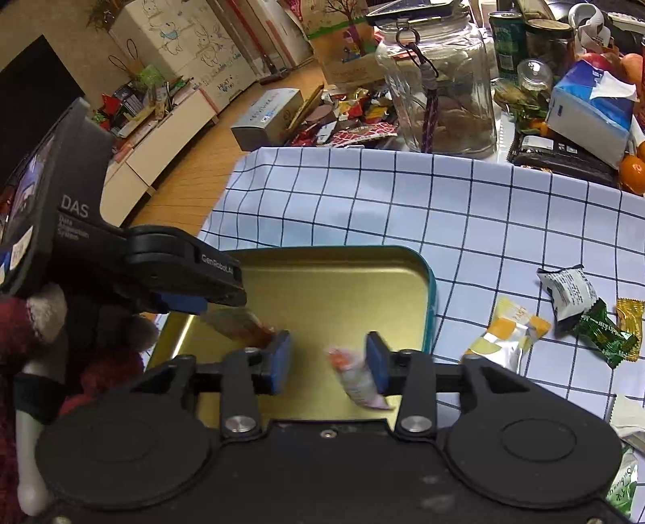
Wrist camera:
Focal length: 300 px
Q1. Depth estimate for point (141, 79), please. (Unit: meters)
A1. Approximately 1.551m.

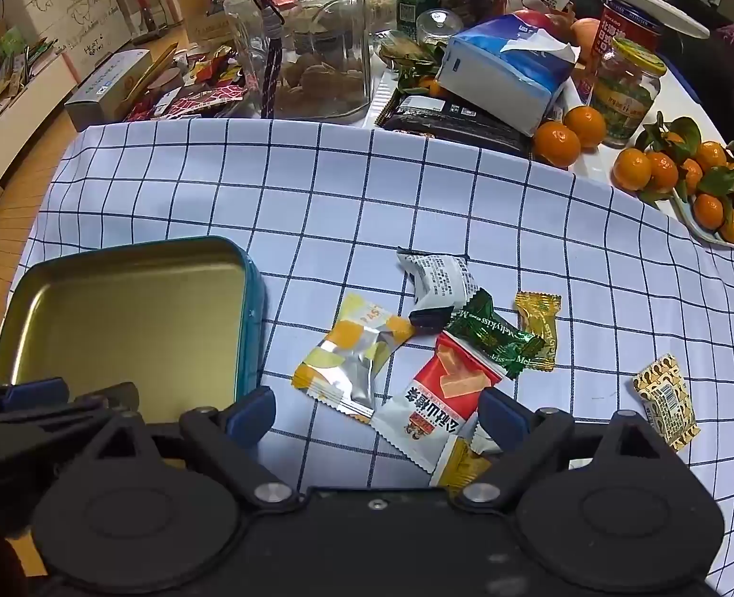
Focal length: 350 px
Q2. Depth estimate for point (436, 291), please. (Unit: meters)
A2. Approximately 0.209m.

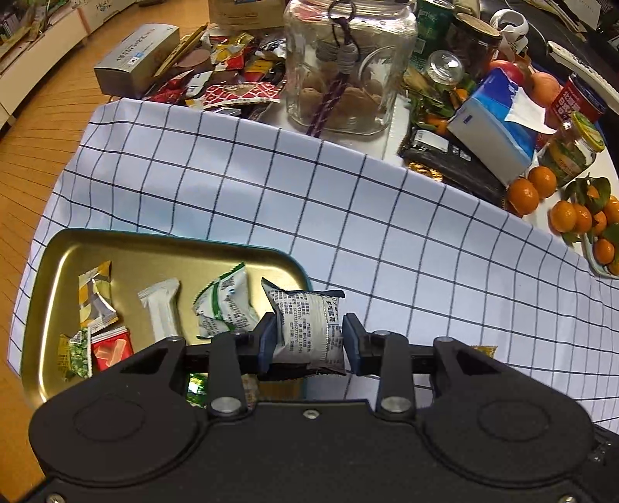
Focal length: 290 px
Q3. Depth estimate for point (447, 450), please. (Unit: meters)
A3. Approximately 0.042m.

